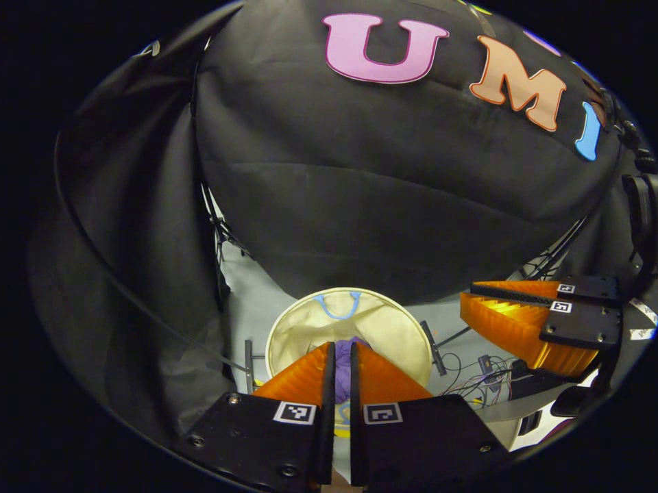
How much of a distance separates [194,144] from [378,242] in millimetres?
624

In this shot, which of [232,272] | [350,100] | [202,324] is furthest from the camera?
[232,272]

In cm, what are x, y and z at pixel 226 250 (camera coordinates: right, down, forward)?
(-50.4, 2.3, 99.5)

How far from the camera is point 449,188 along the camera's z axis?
1.544ft

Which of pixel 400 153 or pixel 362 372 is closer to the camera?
pixel 362 372

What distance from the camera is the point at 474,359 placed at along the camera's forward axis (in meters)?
0.757

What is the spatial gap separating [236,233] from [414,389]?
0.684m

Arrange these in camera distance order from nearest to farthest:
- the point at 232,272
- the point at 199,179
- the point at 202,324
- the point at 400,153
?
the point at 400,153
the point at 199,179
the point at 202,324
the point at 232,272

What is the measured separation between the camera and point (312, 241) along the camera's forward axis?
647mm

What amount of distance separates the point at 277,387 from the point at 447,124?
0.560m

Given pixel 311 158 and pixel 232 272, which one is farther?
pixel 232 272

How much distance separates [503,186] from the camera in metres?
0.431

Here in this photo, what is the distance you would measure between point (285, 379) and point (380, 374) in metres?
0.052

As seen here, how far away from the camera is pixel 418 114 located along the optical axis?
1.201 feet

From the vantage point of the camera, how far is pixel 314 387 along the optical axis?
8.9cm

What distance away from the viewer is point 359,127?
16.21 inches

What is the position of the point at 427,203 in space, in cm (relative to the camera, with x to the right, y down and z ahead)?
(24.9, -12.6, 51.1)

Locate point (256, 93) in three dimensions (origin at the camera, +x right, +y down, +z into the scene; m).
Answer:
(-0.178, -0.397, 0.365)

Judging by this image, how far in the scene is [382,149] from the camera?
1.438 ft

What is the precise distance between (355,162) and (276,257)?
431 mm

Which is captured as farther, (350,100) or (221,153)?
(221,153)

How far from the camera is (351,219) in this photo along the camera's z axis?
1.884ft

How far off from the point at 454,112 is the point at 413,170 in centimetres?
19.7
